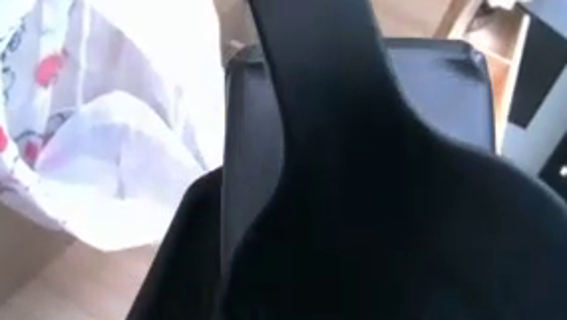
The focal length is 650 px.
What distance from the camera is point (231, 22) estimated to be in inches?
34.37

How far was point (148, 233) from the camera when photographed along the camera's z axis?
1.928 ft

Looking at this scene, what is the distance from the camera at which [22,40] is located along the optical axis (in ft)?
1.570

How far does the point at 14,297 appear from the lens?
64.0cm

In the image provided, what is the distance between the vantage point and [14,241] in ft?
1.963

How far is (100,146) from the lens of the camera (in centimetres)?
61.7

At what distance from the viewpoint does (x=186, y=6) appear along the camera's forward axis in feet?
1.588

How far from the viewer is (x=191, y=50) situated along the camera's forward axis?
0.501 metres

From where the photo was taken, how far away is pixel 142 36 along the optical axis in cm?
47.3
